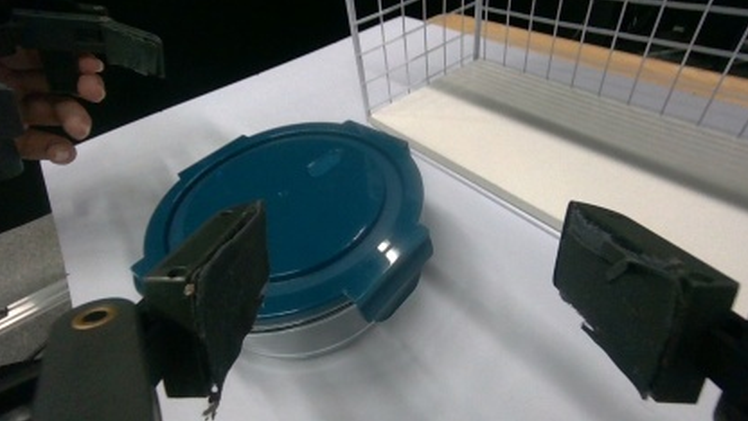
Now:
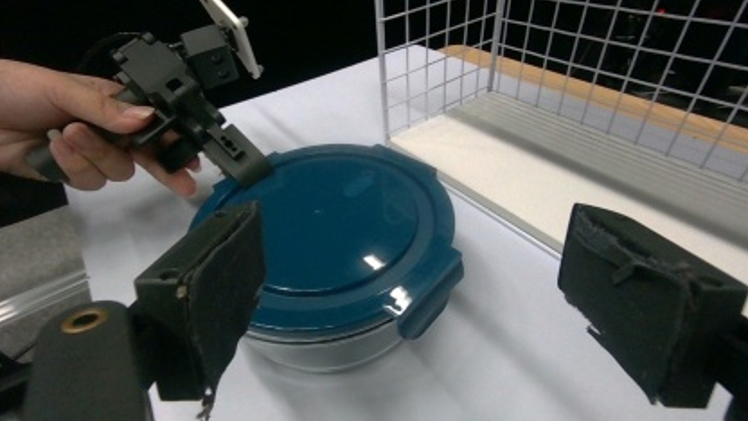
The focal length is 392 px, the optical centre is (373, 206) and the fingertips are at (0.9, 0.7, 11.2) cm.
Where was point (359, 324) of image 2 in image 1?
[320, 307]
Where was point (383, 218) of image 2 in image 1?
[349, 196]
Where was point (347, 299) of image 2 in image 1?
[308, 283]
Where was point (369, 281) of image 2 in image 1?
[331, 263]
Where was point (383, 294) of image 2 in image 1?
[344, 276]
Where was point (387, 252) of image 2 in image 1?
[351, 232]
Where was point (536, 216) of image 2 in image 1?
[522, 187]
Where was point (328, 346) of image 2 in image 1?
[290, 332]
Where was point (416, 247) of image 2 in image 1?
[381, 225]
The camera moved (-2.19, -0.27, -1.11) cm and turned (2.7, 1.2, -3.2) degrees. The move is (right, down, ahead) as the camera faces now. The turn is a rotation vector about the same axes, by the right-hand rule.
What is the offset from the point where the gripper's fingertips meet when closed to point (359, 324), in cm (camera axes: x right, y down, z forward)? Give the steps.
Same point in image 1: (320, 307)
Lens distortion: small
Corrected for the turn = (320, 307) rotated by (-2.7, -1.2, 3.2) degrees = (305, 324)
Shift in x = 305 - 359 = -54 px
Pixels from centre = 305 - 373 = -68 px
Depth = (focal length × move right - pixels from centre × move ahead) / shift = (392 × (-2.19) - (-68) × (-1.11)) / (-54) = (-858.48 - 75.48) / (-54) = -933.96 / (-54) = 17.3 cm
Right of the camera = (x - centre x) × depth / focal length = (359 - 373) × 17.3 / 392 = -0.6 cm
Down from the camera = (y - centre y) × depth / focal length = (324 - 206) × 17.3 / 392 = 5.2 cm
Offset = (right, down, depth) - fingertips = (-0.6, 5.2, 17.3) - (0.9, 0.7, 11.2) = (-1.5, 4.5, 6.1) cm
Is that point where the fingertips would close? no
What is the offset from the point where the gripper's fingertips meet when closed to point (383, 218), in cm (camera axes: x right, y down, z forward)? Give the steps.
Same point in image 1: (349, 196)
Lens distortion: small
Corrected for the turn = (349, 196) rotated by (-2.7, -1.2, 3.2) degrees = (341, 213)
Shift in x = 341 - 383 = -42 px
Pixels from centre = 341 - 373 = -32 px
Depth = (focal length × move right - pixels from centre × move ahead) / shift = (392 × (-2.19) - (-32) × (-1.11)) / (-42) = (-858.48 - 35.52) / (-42) = -894 / (-42) = 21.3 cm
Right of the camera = (x - centre x) × depth / focal length = (383 - 373) × 21.3 / 392 = 0.5 cm
Down from the camera = (y - centre y) × depth / focal length = (218 - 206) × 21.3 / 392 = 0.7 cm
Offset = (right, down, depth) - fingertips = (0.5, 0.7, 21.3) - (0.9, 0.7, 11.2) = (-0.4, 0.0, 10.1) cm
Is that point where the fingertips would close? no
